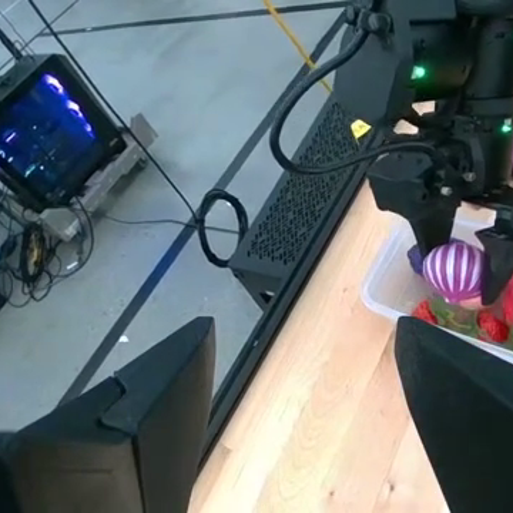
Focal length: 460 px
> Still short of the container located at column 395, row 289 after the jaws advance 800 mm straight ahead?
a) Yes
b) No
b
> Work out how far left or right the container located at column 395, row 289 is from the claw.
a) right 120 mm
b) left 120 mm
a
> Does reaching the striped magenta ball located at column 452, row 265 mean moving the hand left or right?
a) left
b) right
b
> How far ahead of your fingertips is the striped magenta ball located at column 452, row 265, counting only the way the gripper faces?
a) 528 mm
b) 250 mm
c) 118 mm
d) 56 mm
b
